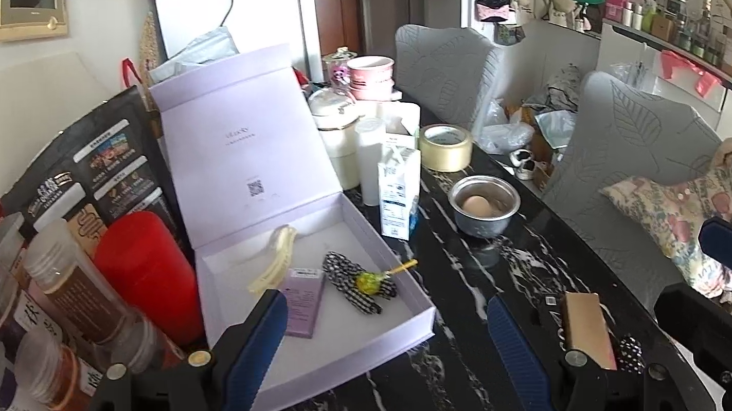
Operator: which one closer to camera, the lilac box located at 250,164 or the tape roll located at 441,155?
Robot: lilac box
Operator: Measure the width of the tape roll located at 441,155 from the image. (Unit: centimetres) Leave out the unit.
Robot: 9.6
